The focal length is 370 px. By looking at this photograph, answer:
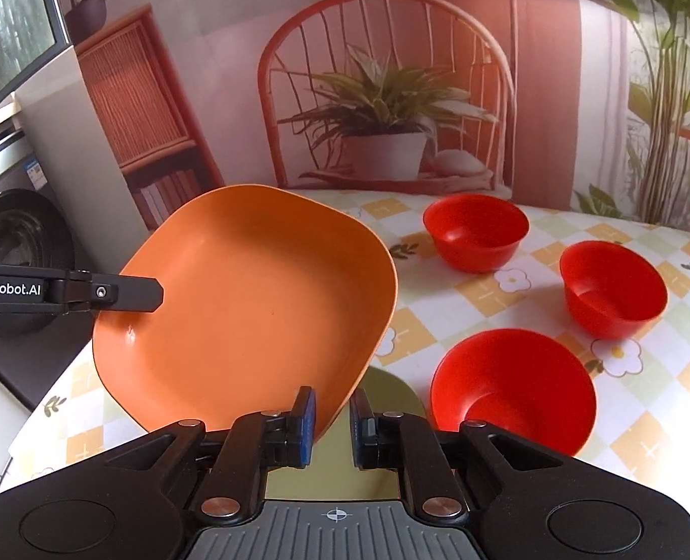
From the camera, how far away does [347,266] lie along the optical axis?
0.188 m

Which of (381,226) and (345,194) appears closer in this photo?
(381,226)

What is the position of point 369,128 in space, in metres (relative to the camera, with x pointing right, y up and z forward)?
(0.043, 0.256, 0.599)

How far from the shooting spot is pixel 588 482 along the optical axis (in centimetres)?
5.4

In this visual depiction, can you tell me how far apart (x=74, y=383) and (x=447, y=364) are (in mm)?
419

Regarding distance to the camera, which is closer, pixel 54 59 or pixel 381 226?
pixel 381 226

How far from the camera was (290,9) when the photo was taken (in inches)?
17.95

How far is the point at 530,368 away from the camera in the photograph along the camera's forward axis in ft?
0.853

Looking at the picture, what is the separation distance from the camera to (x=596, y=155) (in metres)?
0.511

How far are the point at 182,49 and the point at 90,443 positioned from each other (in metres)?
0.601

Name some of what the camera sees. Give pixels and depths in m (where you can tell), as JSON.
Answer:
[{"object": "checked tablecloth", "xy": [500, 280], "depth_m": 0.383}, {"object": "olive-green plate", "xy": [390, 395], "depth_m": 0.267}, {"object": "orange square plate", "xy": [253, 304], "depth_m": 0.188}, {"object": "washing machine", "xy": [7, 253]}]

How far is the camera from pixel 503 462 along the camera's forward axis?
0.065m

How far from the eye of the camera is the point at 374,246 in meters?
0.173

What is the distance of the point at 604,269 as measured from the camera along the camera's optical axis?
0.328m

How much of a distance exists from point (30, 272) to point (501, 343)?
0.292 meters

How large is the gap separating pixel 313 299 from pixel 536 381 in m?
0.191

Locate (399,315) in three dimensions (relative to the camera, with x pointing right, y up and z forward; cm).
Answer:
(5.4, -3.5, 36.6)

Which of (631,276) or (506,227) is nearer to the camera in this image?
(631,276)
